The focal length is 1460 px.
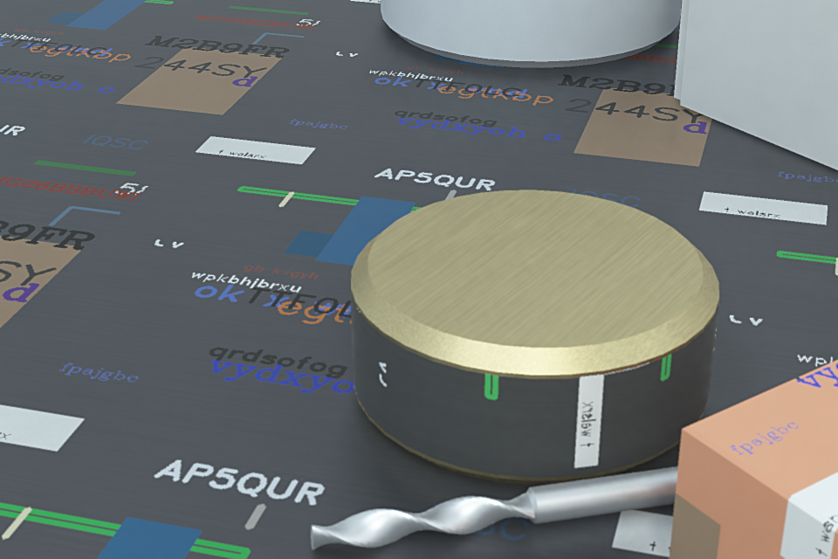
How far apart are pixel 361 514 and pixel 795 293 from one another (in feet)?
0.504

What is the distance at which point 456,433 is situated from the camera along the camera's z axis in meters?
0.313

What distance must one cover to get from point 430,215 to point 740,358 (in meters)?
0.086

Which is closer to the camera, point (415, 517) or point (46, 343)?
point (415, 517)

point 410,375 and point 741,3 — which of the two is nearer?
point 410,375

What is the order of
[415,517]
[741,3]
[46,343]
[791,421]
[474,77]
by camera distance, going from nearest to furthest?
[791,421]
[415,517]
[46,343]
[741,3]
[474,77]

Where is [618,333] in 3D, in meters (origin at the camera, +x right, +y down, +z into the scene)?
(0.042, 0.011, 0.308)

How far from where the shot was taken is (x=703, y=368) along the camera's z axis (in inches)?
12.81

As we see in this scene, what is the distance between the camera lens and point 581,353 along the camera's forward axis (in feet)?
0.994

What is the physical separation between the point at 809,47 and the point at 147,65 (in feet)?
0.796

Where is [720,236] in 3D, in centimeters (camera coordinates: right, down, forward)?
(8.8, -1.3, 42.4)

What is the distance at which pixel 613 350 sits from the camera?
11.99 inches

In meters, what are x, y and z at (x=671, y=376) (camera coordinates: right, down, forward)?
(0.054, 0.021, 0.314)

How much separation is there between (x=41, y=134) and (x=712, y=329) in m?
0.262

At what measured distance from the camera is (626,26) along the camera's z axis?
0.544 metres

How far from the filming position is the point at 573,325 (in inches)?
12.24

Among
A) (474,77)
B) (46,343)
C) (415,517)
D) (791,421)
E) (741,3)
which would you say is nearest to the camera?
(791,421)

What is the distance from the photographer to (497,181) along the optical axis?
1.502ft

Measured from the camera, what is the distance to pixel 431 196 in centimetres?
44.8

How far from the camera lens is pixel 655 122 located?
0.499m

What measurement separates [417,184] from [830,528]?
0.231m

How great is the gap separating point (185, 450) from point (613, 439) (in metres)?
0.097
